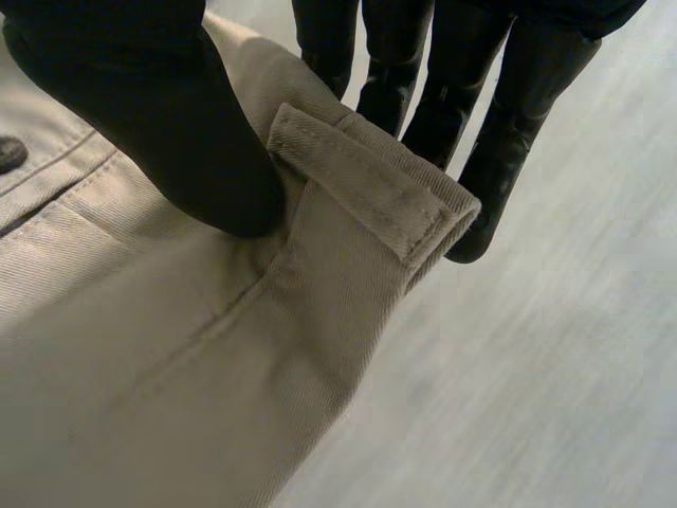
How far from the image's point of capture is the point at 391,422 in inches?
18.86

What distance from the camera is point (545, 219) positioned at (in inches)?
19.73

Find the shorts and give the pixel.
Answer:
(212, 359)

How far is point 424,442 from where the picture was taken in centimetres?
46.4

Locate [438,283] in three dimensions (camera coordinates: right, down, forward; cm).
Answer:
(12.7, 4.0, 51.2)

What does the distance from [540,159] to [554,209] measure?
0.229 feet

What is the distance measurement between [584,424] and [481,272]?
0.19m

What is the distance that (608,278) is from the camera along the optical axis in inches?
18.19

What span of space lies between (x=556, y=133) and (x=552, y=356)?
0.28 metres

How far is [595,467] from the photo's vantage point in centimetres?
41.5

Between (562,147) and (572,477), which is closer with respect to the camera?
(572,477)

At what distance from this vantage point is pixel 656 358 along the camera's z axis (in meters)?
0.43

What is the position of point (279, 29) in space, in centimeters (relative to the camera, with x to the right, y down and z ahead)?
(-9.4, -38.0, 71.2)

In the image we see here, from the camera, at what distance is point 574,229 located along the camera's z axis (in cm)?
48.8

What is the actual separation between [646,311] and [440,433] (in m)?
0.26

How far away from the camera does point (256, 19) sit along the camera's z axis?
0.74 m
